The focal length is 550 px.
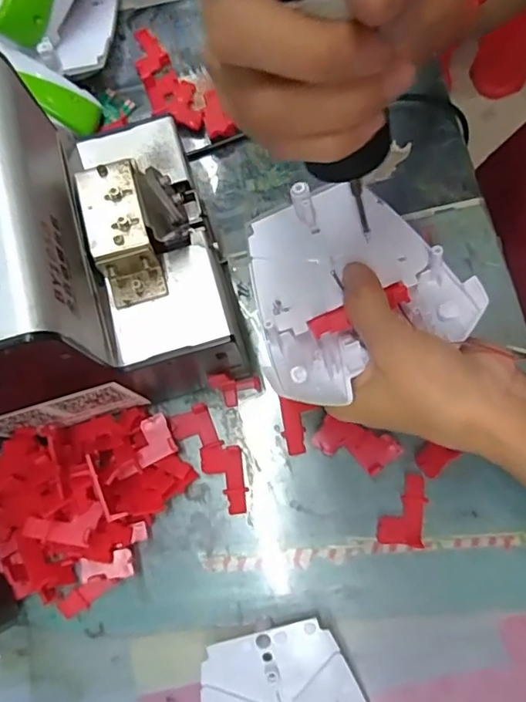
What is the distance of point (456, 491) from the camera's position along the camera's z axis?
297 mm

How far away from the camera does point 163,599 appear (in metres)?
0.294

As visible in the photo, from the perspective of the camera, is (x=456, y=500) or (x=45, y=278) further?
(x=456, y=500)

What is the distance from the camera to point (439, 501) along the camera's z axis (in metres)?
0.295

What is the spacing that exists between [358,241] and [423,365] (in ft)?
0.256

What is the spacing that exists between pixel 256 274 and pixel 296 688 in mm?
205

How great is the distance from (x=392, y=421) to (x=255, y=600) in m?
0.125

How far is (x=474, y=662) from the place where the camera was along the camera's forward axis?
11.00 inches

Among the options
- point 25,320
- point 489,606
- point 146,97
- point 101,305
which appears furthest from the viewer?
point 146,97

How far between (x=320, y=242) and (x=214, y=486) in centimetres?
14.5

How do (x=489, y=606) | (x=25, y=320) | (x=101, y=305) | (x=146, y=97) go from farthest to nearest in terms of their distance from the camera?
(x=146, y=97) > (x=489, y=606) > (x=101, y=305) > (x=25, y=320)

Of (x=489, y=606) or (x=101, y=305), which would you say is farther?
(x=489, y=606)

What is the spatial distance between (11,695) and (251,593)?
13.6cm

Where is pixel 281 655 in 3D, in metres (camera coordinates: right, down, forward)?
(0.009, 0.148, 0.267)

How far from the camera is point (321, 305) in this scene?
0.864 feet

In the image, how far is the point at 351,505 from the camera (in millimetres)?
298

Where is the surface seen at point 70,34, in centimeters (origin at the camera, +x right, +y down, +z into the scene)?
(-12.9, -21.2, 36.7)

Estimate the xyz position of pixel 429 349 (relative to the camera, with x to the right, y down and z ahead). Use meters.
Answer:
(0.070, -0.001, 0.230)

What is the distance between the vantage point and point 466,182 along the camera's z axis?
1.118ft

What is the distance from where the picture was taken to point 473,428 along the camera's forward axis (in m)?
0.224

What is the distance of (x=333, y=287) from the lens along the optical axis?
0.869 ft

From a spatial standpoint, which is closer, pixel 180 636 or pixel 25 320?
pixel 25 320

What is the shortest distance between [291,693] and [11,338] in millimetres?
215
